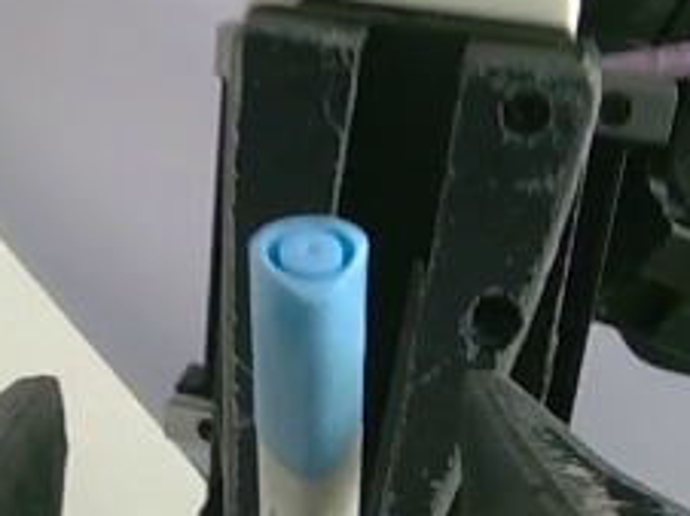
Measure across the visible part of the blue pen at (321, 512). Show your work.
Actual size ≈ 1.2 cm
Edges: (261, 512), (358, 512)
Apparent size = 358 - 261 = 97 px
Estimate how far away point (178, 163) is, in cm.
75.9
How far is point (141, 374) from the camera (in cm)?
79.3
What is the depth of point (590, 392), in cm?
75.0
